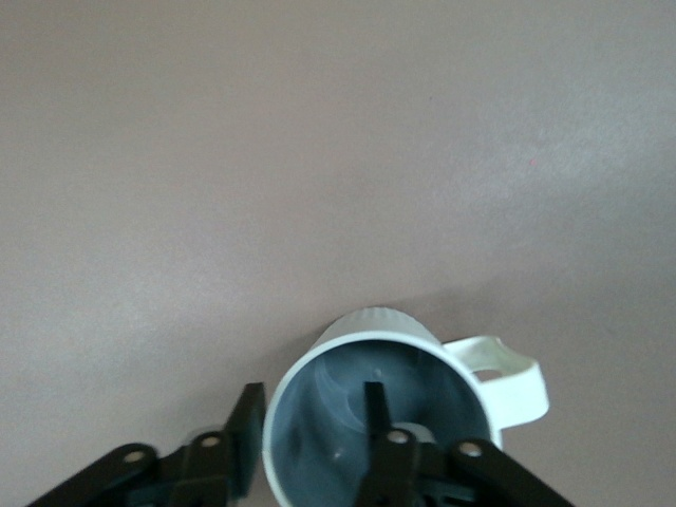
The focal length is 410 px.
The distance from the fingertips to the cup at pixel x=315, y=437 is 0.03 metres.
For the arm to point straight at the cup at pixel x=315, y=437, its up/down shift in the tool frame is 0.02 metres down.
